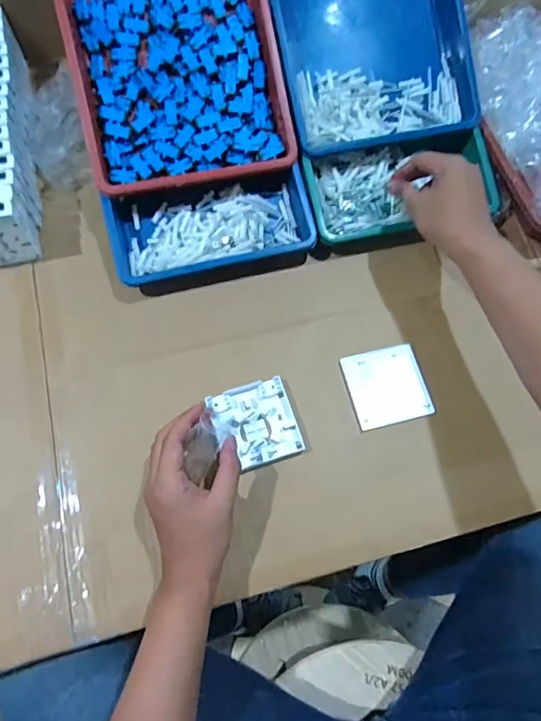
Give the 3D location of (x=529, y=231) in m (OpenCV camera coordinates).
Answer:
(0.345, -0.172, 0.645)

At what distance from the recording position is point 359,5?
61.9 cm

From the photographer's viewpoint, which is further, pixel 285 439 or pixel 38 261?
pixel 38 261

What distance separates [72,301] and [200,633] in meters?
0.388

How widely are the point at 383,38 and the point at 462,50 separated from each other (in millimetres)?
101

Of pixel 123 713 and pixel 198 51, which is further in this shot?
pixel 198 51

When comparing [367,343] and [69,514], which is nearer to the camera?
[69,514]

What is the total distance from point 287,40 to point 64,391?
1.647ft

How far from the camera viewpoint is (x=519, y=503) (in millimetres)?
513

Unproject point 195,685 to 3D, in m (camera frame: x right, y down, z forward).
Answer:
(-0.061, 0.264, 0.393)

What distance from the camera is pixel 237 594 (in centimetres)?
46.7

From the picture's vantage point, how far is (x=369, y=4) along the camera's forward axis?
0.620 meters

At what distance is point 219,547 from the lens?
43.6 centimetres

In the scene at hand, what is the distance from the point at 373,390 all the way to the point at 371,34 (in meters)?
0.459

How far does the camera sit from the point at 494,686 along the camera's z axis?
16.98 inches

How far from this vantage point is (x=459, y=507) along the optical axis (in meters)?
0.509

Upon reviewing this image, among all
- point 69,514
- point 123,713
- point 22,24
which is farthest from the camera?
point 22,24

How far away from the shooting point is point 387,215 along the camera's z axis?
0.627 meters

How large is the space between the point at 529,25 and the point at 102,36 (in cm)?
56.2

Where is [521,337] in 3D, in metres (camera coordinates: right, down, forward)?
(0.221, -0.021, 0.426)

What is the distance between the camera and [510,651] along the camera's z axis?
17.85 inches

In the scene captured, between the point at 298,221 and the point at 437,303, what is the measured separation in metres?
0.201

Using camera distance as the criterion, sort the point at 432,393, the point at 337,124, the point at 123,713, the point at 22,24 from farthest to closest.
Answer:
the point at 22,24, the point at 337,124, the point at 432,393, the point at 123,713
